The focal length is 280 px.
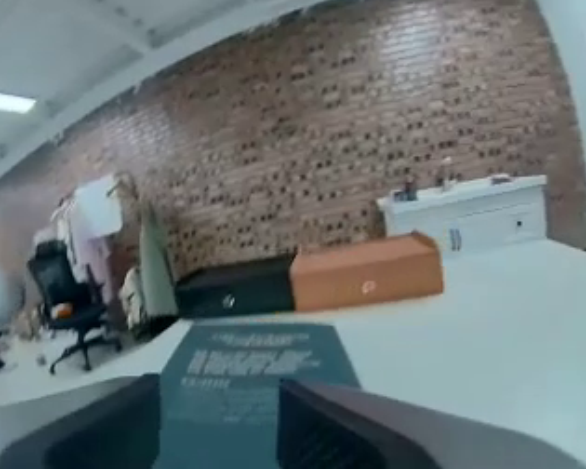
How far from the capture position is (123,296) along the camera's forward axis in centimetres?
199.5

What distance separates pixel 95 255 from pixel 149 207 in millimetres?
786

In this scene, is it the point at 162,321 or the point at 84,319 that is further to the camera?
the point at 162,321

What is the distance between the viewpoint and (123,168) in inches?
95.71

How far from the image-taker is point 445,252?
5.506ft

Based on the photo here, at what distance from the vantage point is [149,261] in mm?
1977

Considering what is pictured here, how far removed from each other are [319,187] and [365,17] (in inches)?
54.86

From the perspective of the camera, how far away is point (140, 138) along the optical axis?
2.356 meters

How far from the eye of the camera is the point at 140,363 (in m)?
0.360

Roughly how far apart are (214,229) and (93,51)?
219.0 cm

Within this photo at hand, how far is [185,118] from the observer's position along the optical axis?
2.262 metres

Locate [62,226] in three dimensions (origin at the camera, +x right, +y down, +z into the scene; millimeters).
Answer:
(-2142, -97, 2065)

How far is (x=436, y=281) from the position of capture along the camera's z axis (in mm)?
427

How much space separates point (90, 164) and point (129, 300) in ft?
5.465

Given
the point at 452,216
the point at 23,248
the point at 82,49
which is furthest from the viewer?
the point at 23,248

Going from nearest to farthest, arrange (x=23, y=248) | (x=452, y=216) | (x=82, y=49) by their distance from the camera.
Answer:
(x=452, y=216), (x=82, y=49), (x=23, y=248)

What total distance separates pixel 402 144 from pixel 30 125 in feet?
13.990

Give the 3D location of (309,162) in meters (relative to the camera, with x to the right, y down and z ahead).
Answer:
(0.137, -0.549, 2.169)

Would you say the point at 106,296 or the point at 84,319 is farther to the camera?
the point at 106,296

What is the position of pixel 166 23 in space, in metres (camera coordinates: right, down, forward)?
(-1.087, -2.050, 2.133)

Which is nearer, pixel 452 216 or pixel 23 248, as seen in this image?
pixel 452 216

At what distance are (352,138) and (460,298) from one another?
1.886 meters

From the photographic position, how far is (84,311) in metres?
1.947
